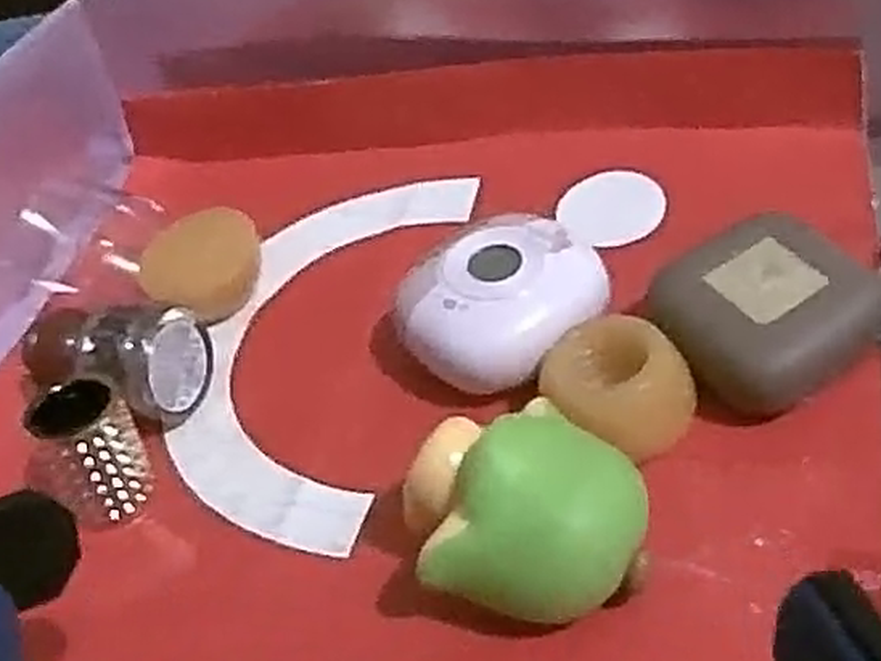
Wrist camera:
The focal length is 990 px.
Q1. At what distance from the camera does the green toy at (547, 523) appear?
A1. Roughly 17.4cm.

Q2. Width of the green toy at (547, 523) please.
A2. Close to 4.7cm.

